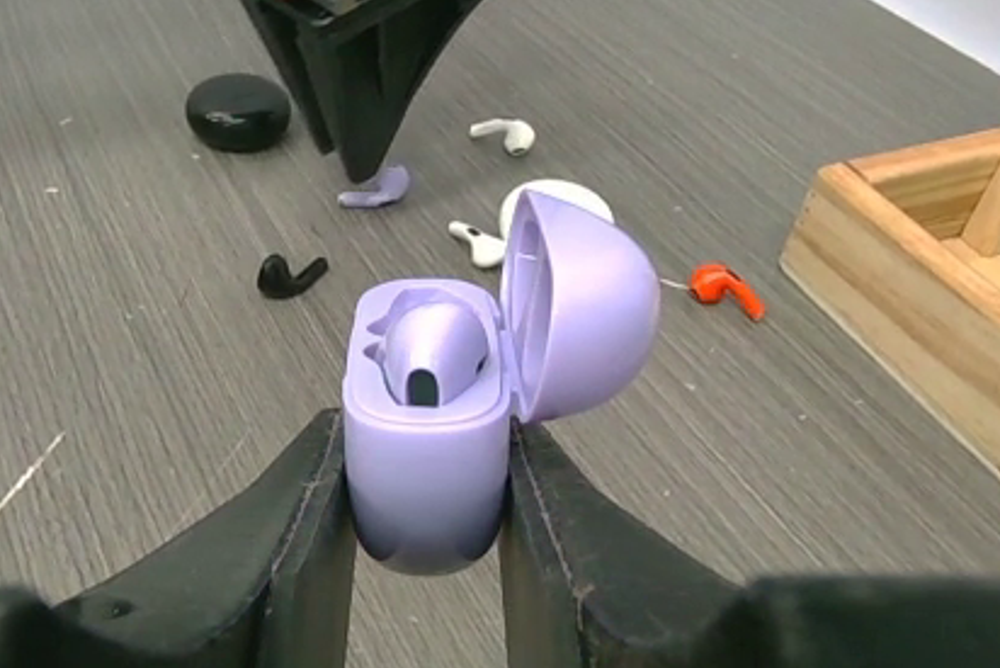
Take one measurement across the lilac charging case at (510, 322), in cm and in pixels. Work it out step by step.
Physical span ≈ 4.6 cm
Endpoints: (352, 508), (598, 220)
Span in the image = sqrt((598 - 352)^2 + (508 - 220)^2) = 379 px
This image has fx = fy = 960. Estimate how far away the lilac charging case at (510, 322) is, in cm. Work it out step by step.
Distance = focal length * physical span / span in the image = 960 * 4.6 / 379 = 11.7 cm
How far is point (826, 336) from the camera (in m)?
0.39
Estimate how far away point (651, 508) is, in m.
0.32
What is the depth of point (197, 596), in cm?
7.8
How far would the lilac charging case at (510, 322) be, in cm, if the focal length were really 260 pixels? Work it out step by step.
Distance = focal length * physical span / span in the image = 260 * 4.6 / 379 = 3.2 cm
